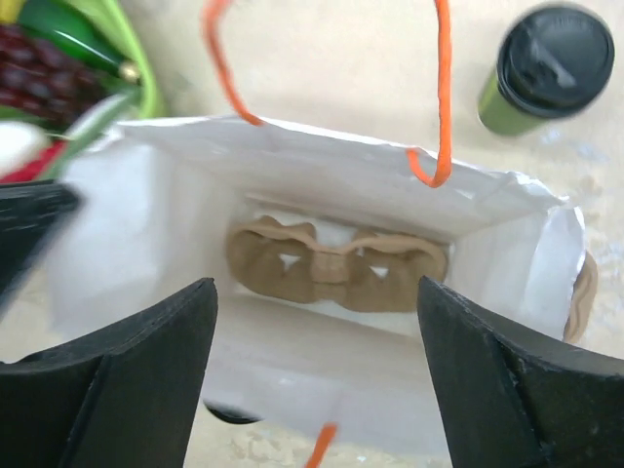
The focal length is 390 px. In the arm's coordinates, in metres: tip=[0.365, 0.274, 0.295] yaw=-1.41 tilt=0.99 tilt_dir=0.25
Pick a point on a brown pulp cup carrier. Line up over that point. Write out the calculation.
Brown pulp cup carrier: at (338, 275)
Spot straight below the gripper: (348, 283)
Error right in the image ≈ -0.009 m
Error up in the image ≈ 0.009 m
Image right, in the arm's axes = (cos(yaw), sin(yaw)) = (cos(-1.41), sin(-1.41)) = (0.160, -0.987)
Image up, in the arm's axes = (-sin(yaw), cos(yaw)) = (0.987, 0.160)
Move = error right × image right + error up × image up = -0.009 × (0.160, -0.987) + 0.009 × (0.987, 0.160) = (0.007, 0.010) m
Goal = tip + move = (0.365, 0.274) + (0.007, 0.010) = (0.372, 0.284) m
Length of the move = √(0.007² + 0.010²) = 0.012 m
Lined up to begin with (within 0.02 m)? 0.012 < 0.02, so yes
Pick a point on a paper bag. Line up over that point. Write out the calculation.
Paper bag: at (166, 185)
Spot straight below the gripper: (348, 283)
Error right in the image ≈ -0.100 m
Error up in the image ≈ 0.059 m
Image right, in the arm's axes = (cos(yaw), sin(yaw)) = (cos(-1.41), sin(-1.41)) = (0.160, -0.987)
Image up, in the arm's axes = (-sin(yaw), cos(yaw)) = (0.987, 0.160)
Move = error right × image right + error up × image up = -0.100 × (0.160, -0.987) + 0.059 × (0.987, 0.160) = (0.042, 0.108) m
Goal = tip + move = (0.365, 0.274) + (0.042, 0.108) = (0.407, 0.382) m
Length of the move = √(0.042² + 0.108²) = 0.116 m
Lined up to begin with (within 0.02 m)? 0.116 ≥ 0.02, so no
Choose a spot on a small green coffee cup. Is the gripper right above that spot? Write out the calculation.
Small green coffee cup: at (553, 67)
Spot straight below the gripper: (348, 283)
Error right in the image ≈ 0.170 m
Error up in the image ≈ 0.172 m
Image right, in the arm's axes = (cos(yaw), sin(yaw)) = (cos(-1.41), sin(-1.41)) = (0.160, -0.987)
Image up, in the arm's axes = (-sin(yaw), cos(yaw)) = (0.987, 0.160)
Move = error right × image right + error up × image up = 0.170 × (0.160, -0.987) + 0.172 × (0.987, 0.160) = (0.197, -0.140) m
Goal = tip + move = (0.365, 0.274) + (0.197, -0.140) = (0.562, 0.134) m
Length of the move = √(0.197² + (-0.140)²) = 0.242 m
Lined up (within 0.02 m)? 0.242 ≥ 0.02, so no
